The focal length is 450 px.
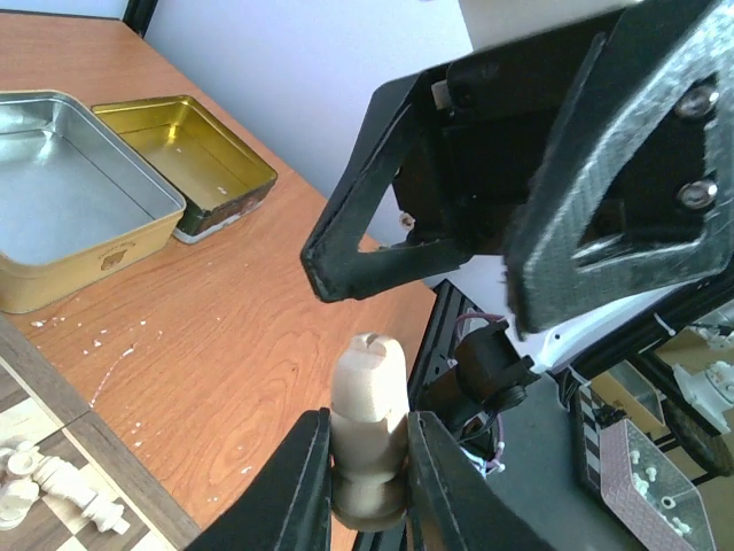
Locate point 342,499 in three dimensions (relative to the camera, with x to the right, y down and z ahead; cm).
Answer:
(-0.4, 4.1, 8.3)

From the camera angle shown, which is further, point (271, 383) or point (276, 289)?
point (276, 289)

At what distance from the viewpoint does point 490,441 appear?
1.924 feet

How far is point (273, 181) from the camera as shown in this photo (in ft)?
1.965

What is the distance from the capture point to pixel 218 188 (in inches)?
23.54

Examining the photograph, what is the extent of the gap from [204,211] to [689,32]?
45.3cm

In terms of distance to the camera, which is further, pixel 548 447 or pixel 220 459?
pixel 548 447

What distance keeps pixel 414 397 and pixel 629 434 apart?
42.7 centimetres

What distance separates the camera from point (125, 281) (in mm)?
422

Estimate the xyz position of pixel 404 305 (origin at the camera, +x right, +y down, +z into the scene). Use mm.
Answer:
(63, 45, 697)

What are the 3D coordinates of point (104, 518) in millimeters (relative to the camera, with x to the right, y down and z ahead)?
(-153, 143, 262)

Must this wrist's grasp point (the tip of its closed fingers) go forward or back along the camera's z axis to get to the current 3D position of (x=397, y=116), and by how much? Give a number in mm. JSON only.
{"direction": "forward", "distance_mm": 33}

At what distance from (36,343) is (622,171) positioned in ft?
1.297

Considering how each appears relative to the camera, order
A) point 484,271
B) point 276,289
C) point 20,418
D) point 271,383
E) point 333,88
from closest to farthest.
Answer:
1. point 20,418
2. point 271,383
3. point 276,289
4. point 333,88
5. point 484,271

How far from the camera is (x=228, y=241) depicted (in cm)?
54.7

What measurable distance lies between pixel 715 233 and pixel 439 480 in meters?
0.093

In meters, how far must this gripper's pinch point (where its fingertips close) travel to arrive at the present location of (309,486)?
0.029

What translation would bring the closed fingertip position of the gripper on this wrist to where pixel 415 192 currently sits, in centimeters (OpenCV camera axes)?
(1.6, -6.3, 5.7)

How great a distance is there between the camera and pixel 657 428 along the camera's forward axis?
3.386 ft

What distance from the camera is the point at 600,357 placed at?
2.543ft

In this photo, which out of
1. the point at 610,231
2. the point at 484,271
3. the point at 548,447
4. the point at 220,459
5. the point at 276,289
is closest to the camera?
the point at 610,231

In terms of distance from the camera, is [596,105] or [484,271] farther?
[484,271]

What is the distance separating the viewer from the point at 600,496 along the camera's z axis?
25.66 inches

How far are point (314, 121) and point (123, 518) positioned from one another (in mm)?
660

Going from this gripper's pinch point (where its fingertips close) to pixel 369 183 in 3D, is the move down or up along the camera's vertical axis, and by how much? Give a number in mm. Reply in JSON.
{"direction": "up", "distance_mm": 59}

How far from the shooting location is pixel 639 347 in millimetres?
737

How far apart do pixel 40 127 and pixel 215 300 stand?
25.4cm
